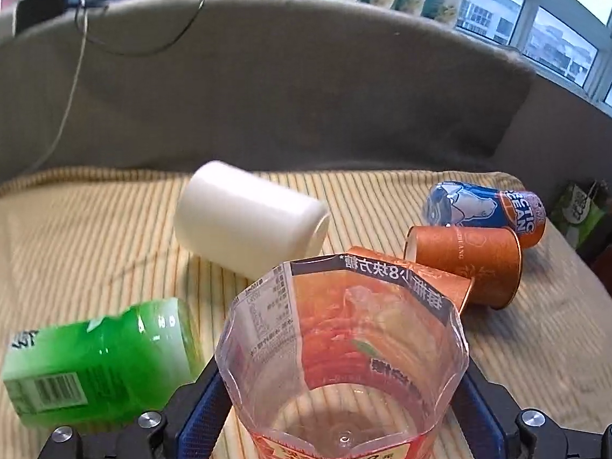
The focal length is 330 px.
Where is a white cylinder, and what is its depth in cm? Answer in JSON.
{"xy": [244, 223], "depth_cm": 20.0}
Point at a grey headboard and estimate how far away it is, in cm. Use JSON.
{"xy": [274, 80], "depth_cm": 32.2}
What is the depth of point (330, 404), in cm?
17.2
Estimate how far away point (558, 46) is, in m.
1.08
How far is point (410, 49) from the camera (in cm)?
33.6
